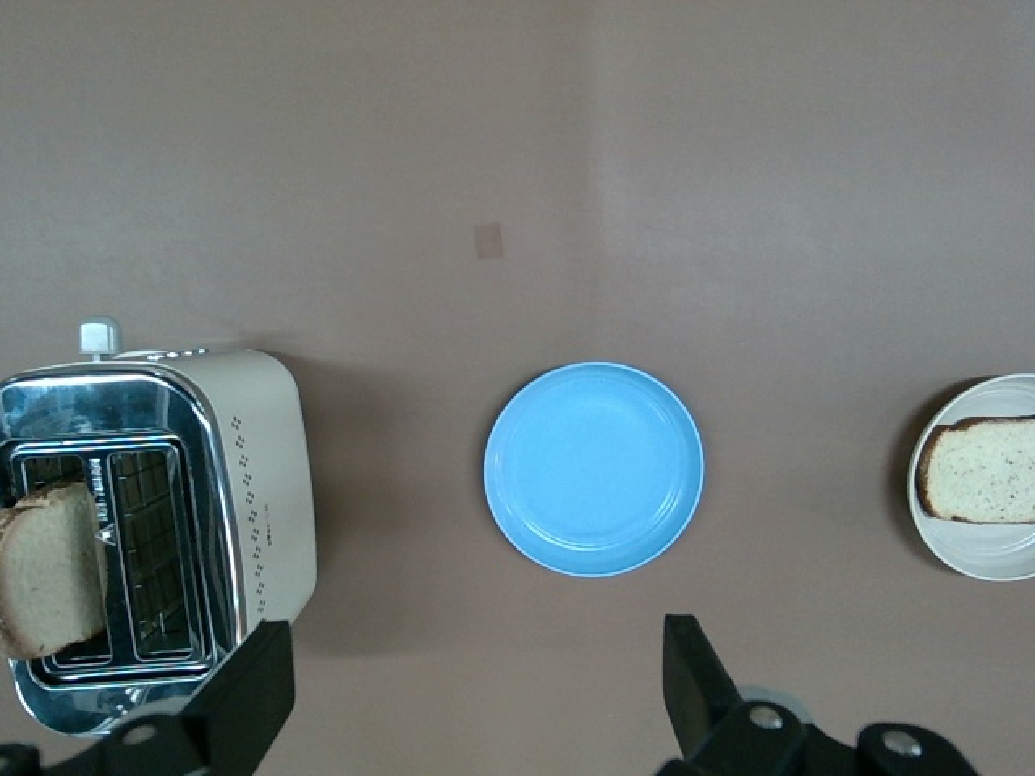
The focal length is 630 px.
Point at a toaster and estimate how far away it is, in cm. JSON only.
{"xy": [185, 440], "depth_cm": 38.8}
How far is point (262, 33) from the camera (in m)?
0.526
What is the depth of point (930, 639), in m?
0.619
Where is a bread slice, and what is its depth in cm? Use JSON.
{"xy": [975, 472], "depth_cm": 57.0}
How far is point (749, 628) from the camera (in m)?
0.612
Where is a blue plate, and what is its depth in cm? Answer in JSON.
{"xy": [594, 453], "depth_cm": 57.6}
